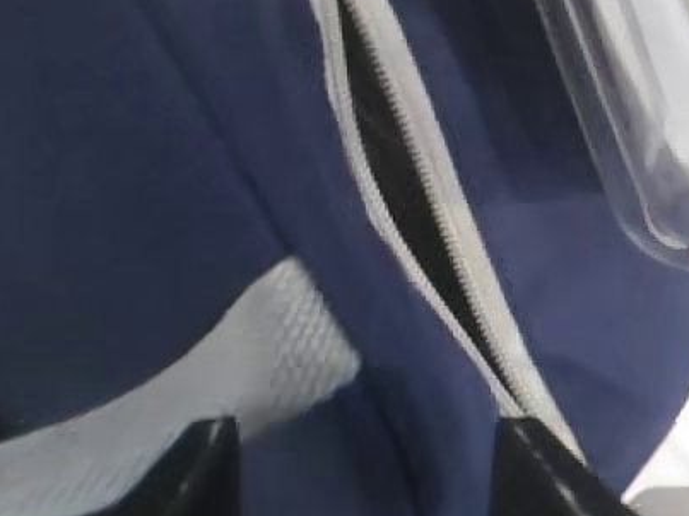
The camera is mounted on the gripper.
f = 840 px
[request] Need depth of the spot at pixel [542, 474] from the camera. [millimetres] Tell me briefly.
[reply] Approximately 98 mm.
[request] What's the distance to the spot at pixel [577, 480] from the camera position (millimetres)? Tell me briefly.
[reply] Maybe 96 mm.
[request] Please determine how far apart the spot at pixel [147, 496] and the spot at pixel [200, 474] are. [millimetres] Tell me briefly.
[reply] Approximately 7 mm.
[request] So how far away from us is the spot at pixel [200, 474] in this picture (millimetres)? Tell me briefly.
[reply] About 98 mm from the camera.
[request] how far away is the spot at pixel [147, 496] from the camera in this shot
[millimetres] Tell me briefly.
[reply] Approximately 93 mm.
[request] Measure the spot at pixel [577, 480] to the spot at pixel [542, 474], straight line. [millimetres] Tell me briefly.
[reply] The distance is about 4 mm.
